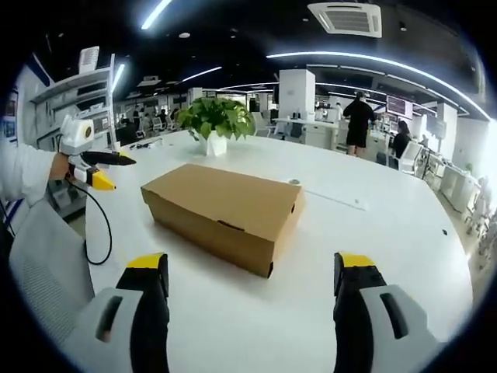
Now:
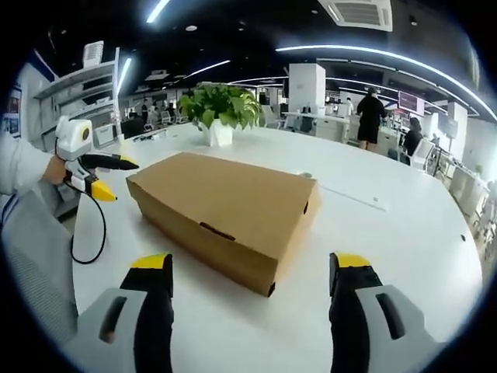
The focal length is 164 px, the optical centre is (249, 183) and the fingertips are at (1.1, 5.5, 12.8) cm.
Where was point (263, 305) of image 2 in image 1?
[263, 284]
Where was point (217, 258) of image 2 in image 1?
[225, 247]
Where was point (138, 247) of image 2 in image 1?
[154, 248]
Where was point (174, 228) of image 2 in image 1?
[186, 227]
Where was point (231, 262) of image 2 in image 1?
[237, 249]
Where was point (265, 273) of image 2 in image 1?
[264, 255]
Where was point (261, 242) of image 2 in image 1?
[260, 230]
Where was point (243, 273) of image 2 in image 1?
[246, 257]
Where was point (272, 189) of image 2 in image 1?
[267, 195]
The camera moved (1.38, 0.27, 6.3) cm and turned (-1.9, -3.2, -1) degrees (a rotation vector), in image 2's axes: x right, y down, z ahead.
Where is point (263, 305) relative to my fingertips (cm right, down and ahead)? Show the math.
In image 1: (263, 284)
Lens distortion: too large to triangulate
Estimated depth ≈ 15.1 cm
Right of the camera ≈ 1.6 cm
Down from the camera ≈ 14.0 cm
Offset = (right, down, depth) - fingertips = (1.6, 14.0, 15.1) - (1.1, 5.5, 12.8) = (0.5, 8.5, 2.3) cm
Would closing now pinch that exact spot? no
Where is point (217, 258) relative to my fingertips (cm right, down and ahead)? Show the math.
In image 1: (225, 247)
Lens distortion: too large to triangulate
Estimated depth ≈ 17.2 cm
Right of the camera ≈ -3.7 cm
Down from the camera ≈ 8.5 cm
Offset = (right, down, depth) - fingertips = (-3.7, 8.5, 17.2) - (1.1, 5.5, 12.8) = (-4.8, 3.0, 4.4) cm
Would closing now pinch that exact spot? no
